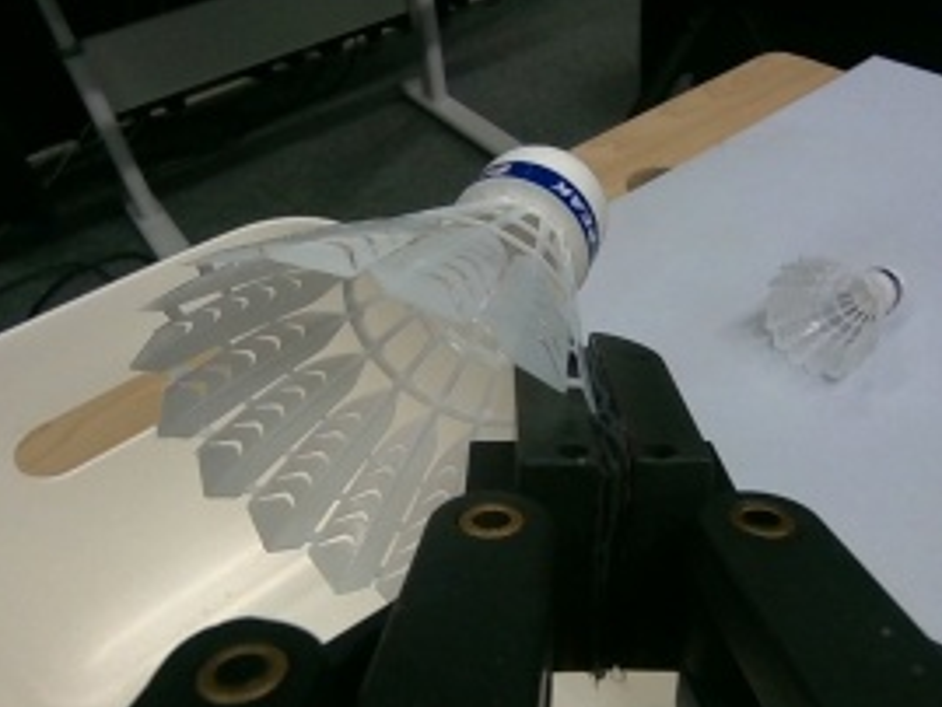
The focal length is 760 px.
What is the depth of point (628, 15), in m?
2.335
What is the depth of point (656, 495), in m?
0.081
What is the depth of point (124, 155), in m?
1.571
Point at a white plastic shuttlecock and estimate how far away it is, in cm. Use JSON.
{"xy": [835, 299], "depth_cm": 40.0}
